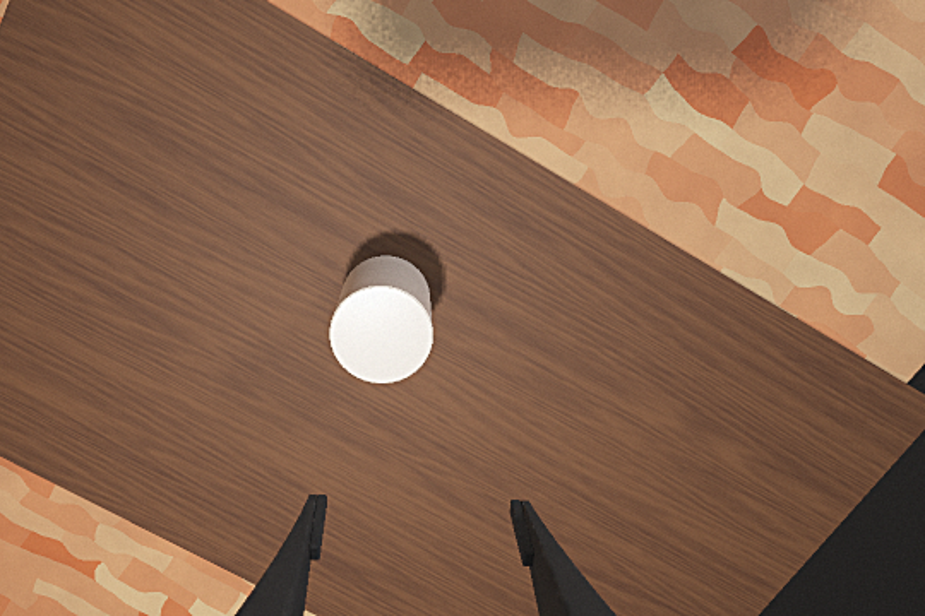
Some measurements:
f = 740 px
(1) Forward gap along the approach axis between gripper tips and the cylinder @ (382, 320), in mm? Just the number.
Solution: 233
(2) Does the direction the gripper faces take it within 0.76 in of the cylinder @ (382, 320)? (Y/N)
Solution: N
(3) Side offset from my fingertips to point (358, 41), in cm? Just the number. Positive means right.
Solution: -2.7
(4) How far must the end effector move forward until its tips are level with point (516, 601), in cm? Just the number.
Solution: 29.1
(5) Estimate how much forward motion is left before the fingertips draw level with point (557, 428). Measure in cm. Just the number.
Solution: 30.0
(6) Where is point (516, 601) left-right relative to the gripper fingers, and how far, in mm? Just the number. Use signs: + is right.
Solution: 90
